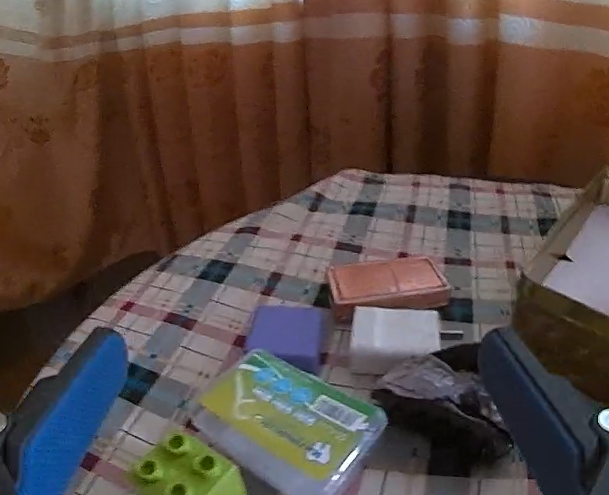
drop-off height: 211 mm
Query: When you look at this picture and think about how far things are from the camera, which would you say is nearer, the spot at (x=401, y=239) or the spot at (x=178, y=14)?
Result: the spot at (x=401, y=239)
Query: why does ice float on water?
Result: ice is less dense than liquid water, so it floats.
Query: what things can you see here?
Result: there's a purple block, a white block with a metal prong, a coppery orange box, a clear case with a green and yellow label, a lime green toy brick, a dark crumpled wrapper and an open box on a checked tablecloth, with curtains behind.
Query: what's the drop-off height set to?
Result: 211 mm
Query: I need to know: is the white block located at (x=394, y=330) nearer the camera than the dark crumpled wrapper located at (x=443, y=401) is? Yes or no?
Result: no
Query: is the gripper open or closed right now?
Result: it's open
Query: If I'm looking through this camera, how far away is the green brick located at (x=189, y=488)?
Result: 0.129 meters
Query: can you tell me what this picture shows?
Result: it shows a gripper with blue fingers facing a bunch of small objects on a table with a plaid cloth, in front of orange-brown curtains.
